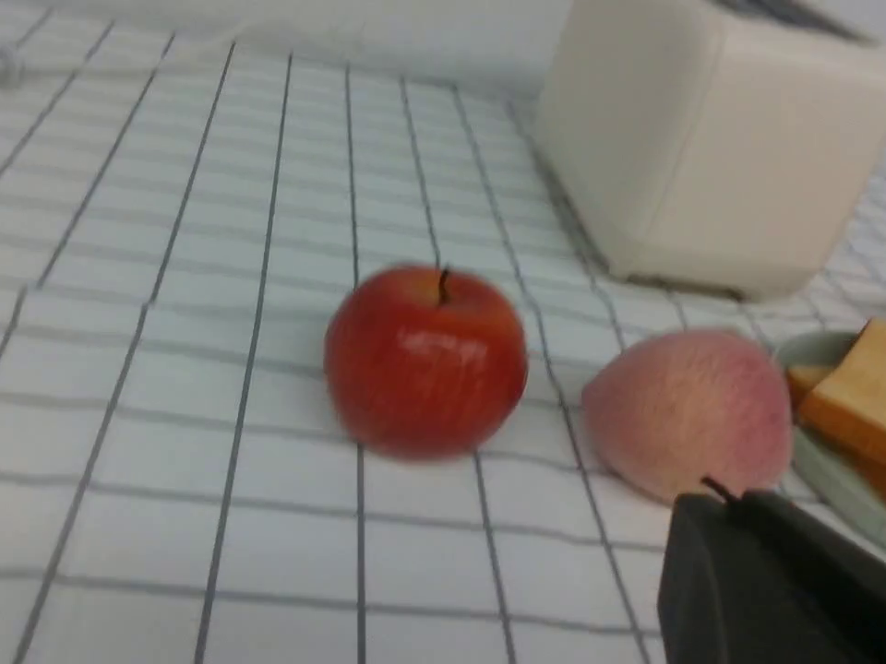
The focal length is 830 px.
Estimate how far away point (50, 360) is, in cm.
31.2
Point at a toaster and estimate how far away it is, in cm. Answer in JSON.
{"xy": [723, 102], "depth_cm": 41.5}
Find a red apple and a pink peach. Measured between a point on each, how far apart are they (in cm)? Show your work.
Red apple: pixel (423, 344), depth ≈ 28.1 cm
Pink peach: pixel (686, 404), depth ≈ 30.2 cm
Gap in the image plane ≈ 9.8 cm
Depth gap = 30.2 − 28.1 = 2.1 cm
Distance = √(gap in the image plane² + depth gap²) = √(9.8² + 2.1²) = 10.0 cm
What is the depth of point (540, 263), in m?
0.486
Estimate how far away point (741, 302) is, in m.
0.504
